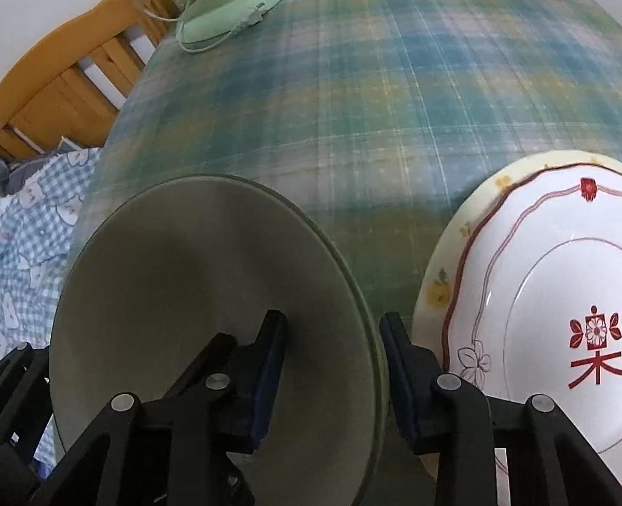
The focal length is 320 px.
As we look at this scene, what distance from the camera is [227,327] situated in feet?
0.42

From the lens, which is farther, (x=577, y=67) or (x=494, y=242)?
(x=577, y=67)

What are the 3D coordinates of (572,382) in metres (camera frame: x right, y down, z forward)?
(0.121, 0.063, 0.104)

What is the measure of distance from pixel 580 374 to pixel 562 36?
34.7 centimetres

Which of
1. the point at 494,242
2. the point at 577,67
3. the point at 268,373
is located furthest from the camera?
the point at 577,67

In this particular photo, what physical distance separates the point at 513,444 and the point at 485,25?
1.167 feet

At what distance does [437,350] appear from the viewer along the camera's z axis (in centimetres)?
10.8

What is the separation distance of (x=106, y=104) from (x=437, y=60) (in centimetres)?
77.6

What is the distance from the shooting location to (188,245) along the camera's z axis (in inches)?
4.47

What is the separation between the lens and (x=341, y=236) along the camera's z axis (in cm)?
19.0

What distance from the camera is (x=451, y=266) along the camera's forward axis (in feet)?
0.40

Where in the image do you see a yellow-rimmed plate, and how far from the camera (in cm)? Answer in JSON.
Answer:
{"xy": [443, 278], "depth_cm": 12.2}

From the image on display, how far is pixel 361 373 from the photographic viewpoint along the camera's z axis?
0.239 ft

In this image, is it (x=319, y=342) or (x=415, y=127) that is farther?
(x=415, y=127)

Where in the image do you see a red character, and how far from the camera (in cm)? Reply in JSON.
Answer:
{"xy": [592, 320], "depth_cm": 11.0}

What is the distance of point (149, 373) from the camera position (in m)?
0.12

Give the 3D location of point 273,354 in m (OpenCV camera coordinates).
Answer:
(-0.012, 0.031, 0.093)

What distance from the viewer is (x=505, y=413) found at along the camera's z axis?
0.06 metres

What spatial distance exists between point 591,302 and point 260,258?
158 millimetres
